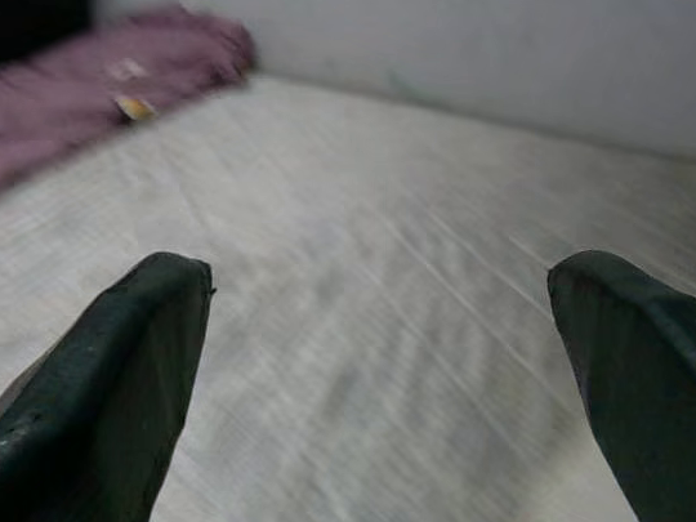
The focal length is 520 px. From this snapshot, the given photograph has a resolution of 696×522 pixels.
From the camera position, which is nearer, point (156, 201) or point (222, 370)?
point (222, 370)

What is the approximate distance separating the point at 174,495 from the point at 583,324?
1.450 feet

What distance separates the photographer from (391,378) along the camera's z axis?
1.888 feet

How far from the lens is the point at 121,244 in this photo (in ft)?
2.390

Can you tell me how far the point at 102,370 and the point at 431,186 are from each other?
0.916 metres

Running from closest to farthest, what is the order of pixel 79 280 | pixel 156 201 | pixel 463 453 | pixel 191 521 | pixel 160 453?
pixel 160 453 < pixel 191 521 < pixel 463 453 < pixel 79 280 < pixel 156 201

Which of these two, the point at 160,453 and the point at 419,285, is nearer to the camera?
the point at 160,453

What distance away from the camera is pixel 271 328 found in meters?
0.620

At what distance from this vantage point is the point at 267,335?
0.609 meters

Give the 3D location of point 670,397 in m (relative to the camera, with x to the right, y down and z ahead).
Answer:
(0.042, 0.018, 0.069)

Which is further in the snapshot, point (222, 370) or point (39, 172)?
point (39, 172)

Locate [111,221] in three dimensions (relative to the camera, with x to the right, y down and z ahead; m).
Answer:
(-0.351, -0.060, 0.775)

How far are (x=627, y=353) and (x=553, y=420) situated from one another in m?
0.525

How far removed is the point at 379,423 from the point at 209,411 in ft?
0.548

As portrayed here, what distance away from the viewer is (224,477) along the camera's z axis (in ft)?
1.528

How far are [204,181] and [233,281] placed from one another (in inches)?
11.26

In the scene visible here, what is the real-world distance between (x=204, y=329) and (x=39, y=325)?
0.586 meters

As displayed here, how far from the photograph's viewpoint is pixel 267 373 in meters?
0.564

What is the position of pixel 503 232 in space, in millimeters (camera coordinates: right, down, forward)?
(249, -46, 843)

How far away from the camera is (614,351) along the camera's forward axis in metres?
0.082

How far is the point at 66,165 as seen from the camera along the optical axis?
2.946 feet

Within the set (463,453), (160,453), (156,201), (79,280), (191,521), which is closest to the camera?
(160,453)

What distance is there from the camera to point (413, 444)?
51.1 cm
